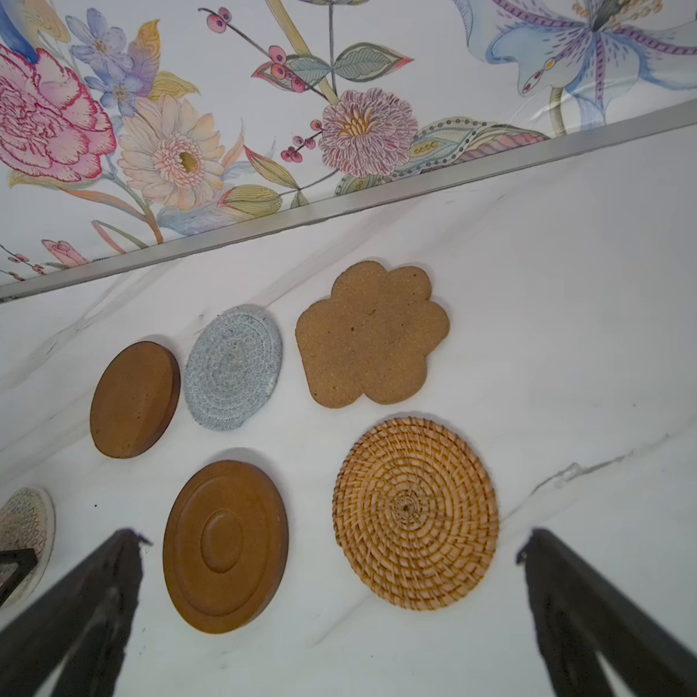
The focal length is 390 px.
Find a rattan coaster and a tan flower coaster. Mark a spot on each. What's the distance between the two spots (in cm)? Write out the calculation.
Rattan coaster: at (413, 489), depth ≈ 25.5 cm
Tan flower coaster: at (367, 335), depth ≈ 30.8 cm
Offset across the image ≈ 9.8 cm
Depth offset = 30.8 - 25.5 = 5.3 cm
Distance = √(offset across the image² + depth offset²) = √(9.8² + 5.3²) = 11.1 cm
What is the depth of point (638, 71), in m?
0.294
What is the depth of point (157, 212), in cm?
45.6
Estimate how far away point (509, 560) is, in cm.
22.7
